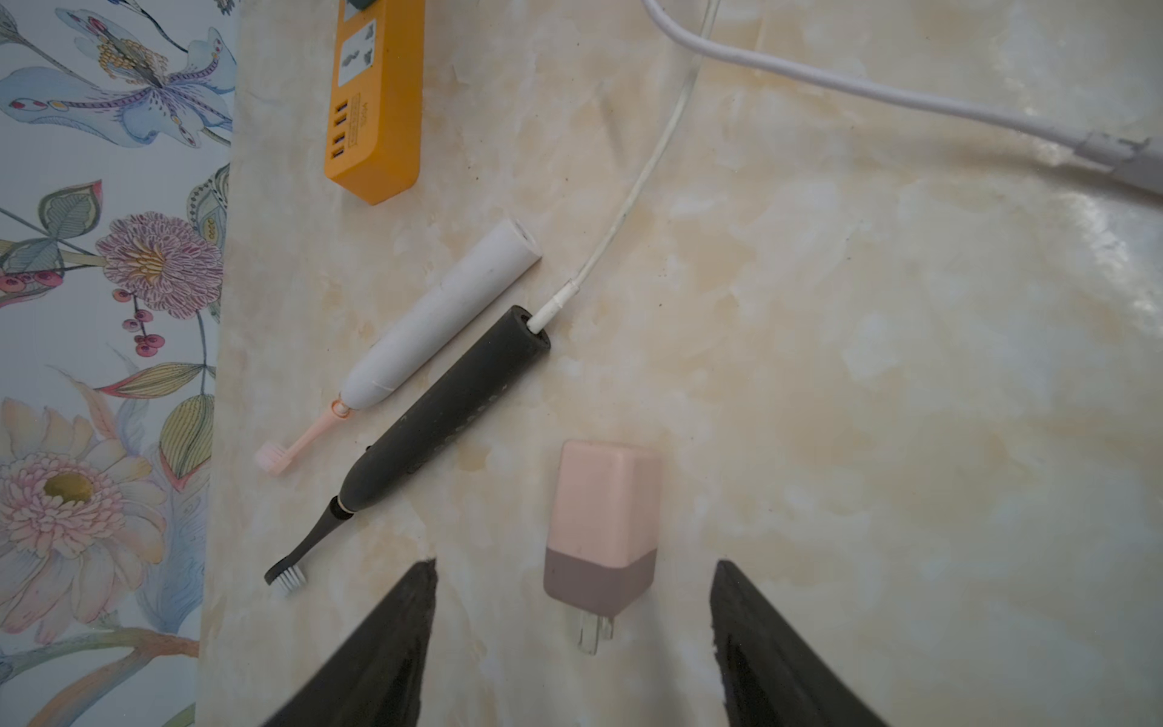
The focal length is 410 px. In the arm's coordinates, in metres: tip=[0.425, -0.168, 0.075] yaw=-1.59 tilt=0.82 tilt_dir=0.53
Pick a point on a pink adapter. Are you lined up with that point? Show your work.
Pink adapter: pixel (601, 522)
Spot straight below the gripper: (621, 557)
Gap right in the picture ≈ -0.005 m
Gap up in the picture ≈ 0.009 m
Picture right, in the arm's axes = (cos(yaw), sin(yaw)) = (cos(-1.59), sin(-1.59)) = (-0.019, -1.000)
Picture up, in the arm's axes = (-sin(yaw), cos(yaw)) = (1.000, -0.019)
Move = gap right * picture right + gap up * picture up = -0.005 * (-0.019, -1.000) + 0.009 * (1.000, -0.019) = (0.009, 0.005) m
Goal = tip + move = (0.425, -0.168) + (0.009, 0.005) = (0.434, -0.163) m
Length of the move = sqrt(0.009^2 + 0.005^2) = 0.010 m
Lined up (within 0.02 m)? 0.010 < 0.02, so yes
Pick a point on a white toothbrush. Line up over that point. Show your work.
White toothbrush: pixel (440, 320)
Spot straight below the gripper: (621, 557)
Gap right in the picture ≈ -0.100 m
Gap up in the picture ≈ 0.085 m
Picture right, in the arm's axes = (cos(yaw), sin(yaw)) = (cos(-1.59), sin(-1.59)) = (-0.019, -1.000)
Picture up, in the arm's axes = (-sin(yaw), cos(yaw)) = (1.000, -0.019)
Move = gap right * picture right + gap up * picture up = -0.100 * (-0.019, -1.000) + 0.085 * (1.000, -0.019) = (0.087, 0.098) m
Goal = tip + move = (0.425, -0.168) + (0.087, 0.098) = (0.512, -0.070) m
Length of the move = sqrt(0.087^2 + 0.098^2) = 0.131 m
Lined up before moving (within 0.02 m)? 0.131 >= 0.02, so no
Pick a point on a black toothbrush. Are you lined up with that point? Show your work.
Black toothbrush: pixel (450, 402)
Spot straight below the gripper: (621, 557)
Gap right in the picture ≈ -0.087 m
Gap up in the picture ≈ 0.047 m
Picture right, in the arm's axes = (cos(yaw), sin(yaw)) = (cos(-1.59), sin(-1.59)) = (-0.019, -1.000)
Picture up, in the arm's axes = (-sin(yaw), cos(yaw)) = (1.000, -0.019)
Move = gap right * picture right + gap up * picture up = -0.087 * (-0.019, -1.000) + 0.047 * (1.000, -0.019) = (0.049, 0.086) m
Goal = tip + move = (0.425, -0.168) + (0.049, 0.086) = (0.474, -0.082) m
Length of the move = sqrt(0.049^2 + 0.086^2) = 0.099 m
Lined up (within 0.02 m)? 0.099 >= 0.02, so no
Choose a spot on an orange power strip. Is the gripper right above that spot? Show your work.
Orange power strip: pixel (375, 94)
Spot straight below the gripper: (621, 557)
Gap right in the picture ≈ -0.151 m
Gap up in the picture ≈ 0.217 m
Picture right, in the arm's axes = (cos(yaw), sin(yaw)) = (cos(-1.59), sin(-1.59)) = (-0.019, -1.000)
Picture up, in the arm's axes = (-sin(yaw), cos(yaw)) = (1.000, -0.019)
Move = gap right * picture right + gap up * picture up = -0.151 * (-0.019, -1.000) + 0.217 * (1.000, -0.019) = (0.220, 0.147) m
Goal = tip + move = (0.425, -0.168) + (0.220, 0.147) = (0.645, -0.021) m
Length of the move = sqrt(0.220^2 + 0.147^2) = 0.265 m
Lined up (within 0.02 m)? 0.265 >= 0.02, so no
